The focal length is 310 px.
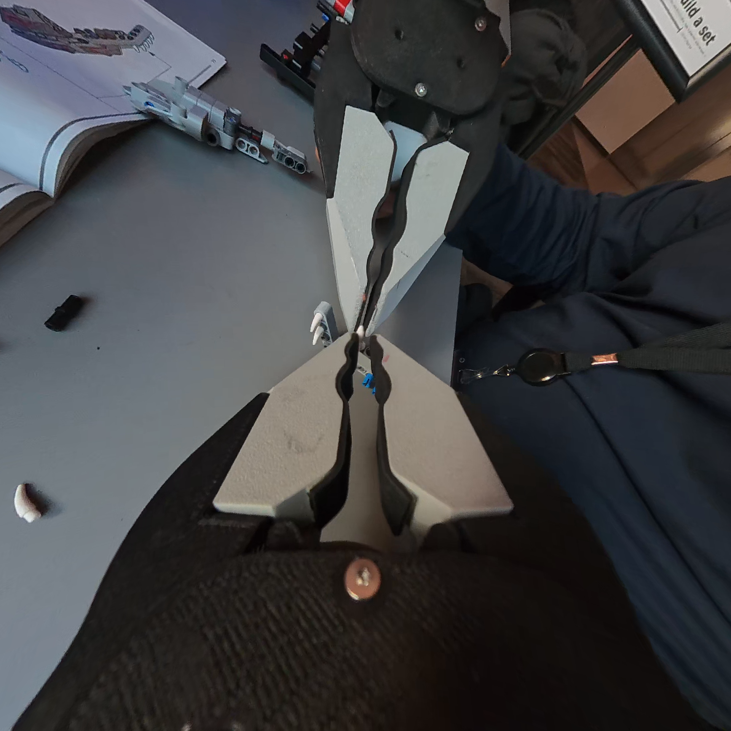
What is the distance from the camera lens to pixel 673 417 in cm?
20.1

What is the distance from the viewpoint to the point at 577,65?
2.994ft

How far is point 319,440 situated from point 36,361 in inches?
4.87

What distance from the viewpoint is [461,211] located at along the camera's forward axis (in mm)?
153

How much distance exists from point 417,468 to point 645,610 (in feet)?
0.818

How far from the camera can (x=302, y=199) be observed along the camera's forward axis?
22.5 cm

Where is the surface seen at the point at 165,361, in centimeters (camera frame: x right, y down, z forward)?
(-9.2, -0.2, 14.1)

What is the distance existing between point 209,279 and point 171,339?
4.1cm

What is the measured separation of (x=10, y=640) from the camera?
0.092 m

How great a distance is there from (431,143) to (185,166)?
146 millimetres

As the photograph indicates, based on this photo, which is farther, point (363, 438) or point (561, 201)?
point (561, 201)

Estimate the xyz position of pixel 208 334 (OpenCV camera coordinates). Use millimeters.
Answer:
(-79, -15, 155)

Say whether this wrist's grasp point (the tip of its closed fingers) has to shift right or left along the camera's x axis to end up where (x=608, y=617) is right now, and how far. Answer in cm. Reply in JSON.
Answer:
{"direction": "right", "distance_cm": 3.9}

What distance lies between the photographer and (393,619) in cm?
4.5

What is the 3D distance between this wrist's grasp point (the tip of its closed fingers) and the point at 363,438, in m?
0.062

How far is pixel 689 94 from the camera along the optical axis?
496 millimetres

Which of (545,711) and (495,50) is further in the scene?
(495,50)

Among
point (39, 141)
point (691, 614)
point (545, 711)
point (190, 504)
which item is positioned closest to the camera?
point (545, 711)

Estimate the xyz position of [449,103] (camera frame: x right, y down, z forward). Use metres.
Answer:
(0.039, -0.122, 0.142)

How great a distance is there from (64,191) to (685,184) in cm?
49.8

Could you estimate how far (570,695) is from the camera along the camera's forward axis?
0.039 meters

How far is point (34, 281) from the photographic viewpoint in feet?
0.419

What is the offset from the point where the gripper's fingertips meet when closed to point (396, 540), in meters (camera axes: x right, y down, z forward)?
(0.017, 0.108, 0.011)

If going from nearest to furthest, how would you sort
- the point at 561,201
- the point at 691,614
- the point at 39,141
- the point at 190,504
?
the point at 190,504 < the point at 39,141 < the point at 691,614 < the point at 561,201

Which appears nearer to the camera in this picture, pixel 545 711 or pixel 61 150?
pixel 545 711

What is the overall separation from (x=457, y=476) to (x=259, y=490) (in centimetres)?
4.5

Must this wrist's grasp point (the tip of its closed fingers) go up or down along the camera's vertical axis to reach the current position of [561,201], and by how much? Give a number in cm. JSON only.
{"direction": "up", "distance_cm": 15.8}
